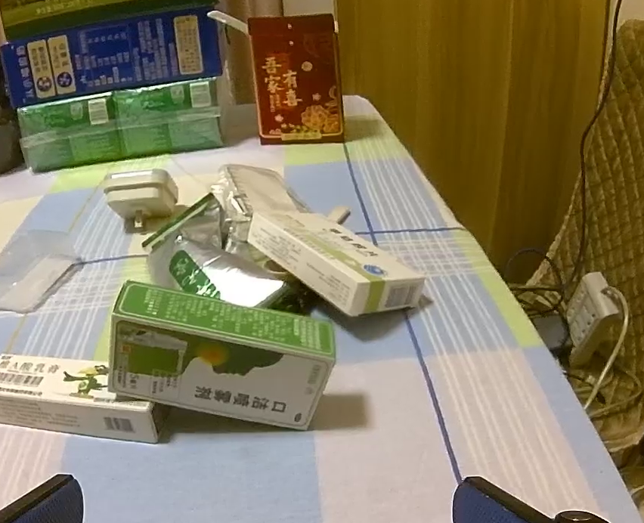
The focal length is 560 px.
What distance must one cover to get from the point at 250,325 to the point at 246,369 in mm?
22

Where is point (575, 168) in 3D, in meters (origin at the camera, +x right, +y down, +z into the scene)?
(0.497, -0.195, 1.029)

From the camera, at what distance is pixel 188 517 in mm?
267

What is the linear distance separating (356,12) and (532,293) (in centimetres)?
56.1

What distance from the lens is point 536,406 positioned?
32.7 cm

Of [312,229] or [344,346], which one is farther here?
[312,229]

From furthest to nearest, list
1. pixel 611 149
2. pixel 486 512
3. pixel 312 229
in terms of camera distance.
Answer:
pixel 611 149 > pixel 312 229 > pixel 486 512

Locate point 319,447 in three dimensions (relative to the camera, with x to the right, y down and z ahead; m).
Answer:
(-0.001, 0.104, 0.306)

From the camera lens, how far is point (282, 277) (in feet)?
1.262

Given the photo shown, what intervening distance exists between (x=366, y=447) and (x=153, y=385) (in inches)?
4.87

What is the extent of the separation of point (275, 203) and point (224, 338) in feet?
0.725

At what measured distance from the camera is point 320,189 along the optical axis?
1.956ft

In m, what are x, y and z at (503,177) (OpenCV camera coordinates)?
(0.347, -0.166, 1.041)

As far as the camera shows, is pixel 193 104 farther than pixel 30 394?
Yes

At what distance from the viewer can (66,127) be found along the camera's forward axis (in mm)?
651

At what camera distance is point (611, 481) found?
27.1cm

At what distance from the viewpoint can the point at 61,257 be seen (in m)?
0.503

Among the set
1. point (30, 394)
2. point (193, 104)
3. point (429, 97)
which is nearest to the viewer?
point (30, 394)

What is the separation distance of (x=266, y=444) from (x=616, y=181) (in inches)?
30.01

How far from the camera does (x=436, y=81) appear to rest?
0.920 metres

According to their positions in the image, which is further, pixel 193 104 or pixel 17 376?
pixel 193 104

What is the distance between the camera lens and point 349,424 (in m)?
0.321

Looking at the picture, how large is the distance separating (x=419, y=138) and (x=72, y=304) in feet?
2.284
